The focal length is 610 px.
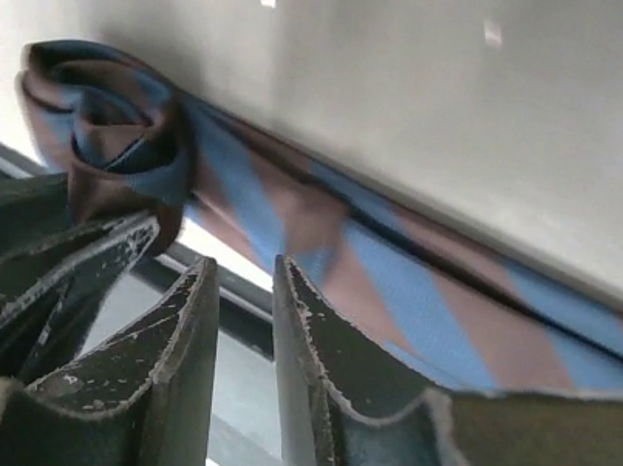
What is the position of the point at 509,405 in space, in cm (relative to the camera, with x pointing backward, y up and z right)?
(-3.5, -1.0, 1.1)

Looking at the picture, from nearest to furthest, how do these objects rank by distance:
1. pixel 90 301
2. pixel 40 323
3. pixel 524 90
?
pixel 524 90, pixel 40 323, pixel 90 301

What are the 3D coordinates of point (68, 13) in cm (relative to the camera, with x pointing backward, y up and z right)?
(-21.2, 8.1, -9.0)

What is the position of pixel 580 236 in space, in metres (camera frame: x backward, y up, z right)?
(-0.151, -0.001, 0.064)

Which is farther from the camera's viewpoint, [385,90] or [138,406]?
[385,90]

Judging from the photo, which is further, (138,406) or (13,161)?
(13,161)

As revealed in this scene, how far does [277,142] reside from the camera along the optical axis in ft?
0.61

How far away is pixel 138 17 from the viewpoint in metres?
0.19

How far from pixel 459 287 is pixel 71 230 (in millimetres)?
107

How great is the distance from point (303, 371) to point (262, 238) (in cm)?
11.4

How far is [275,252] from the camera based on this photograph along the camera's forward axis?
19.7 cm

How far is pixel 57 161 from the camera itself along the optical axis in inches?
7.46

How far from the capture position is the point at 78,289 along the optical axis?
0.557 feet

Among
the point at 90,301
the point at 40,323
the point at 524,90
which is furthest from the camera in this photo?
the point at 90,301

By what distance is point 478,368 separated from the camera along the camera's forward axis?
0.18 meters

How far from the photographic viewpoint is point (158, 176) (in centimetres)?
17.4

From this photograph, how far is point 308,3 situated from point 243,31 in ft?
0.08

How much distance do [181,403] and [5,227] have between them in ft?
0.35

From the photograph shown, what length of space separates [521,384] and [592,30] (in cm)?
10.3

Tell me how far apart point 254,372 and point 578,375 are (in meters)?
0.14

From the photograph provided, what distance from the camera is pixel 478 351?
0.592 ft

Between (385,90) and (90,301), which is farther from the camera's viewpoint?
(90,301)

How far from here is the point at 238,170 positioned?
7.61 inches
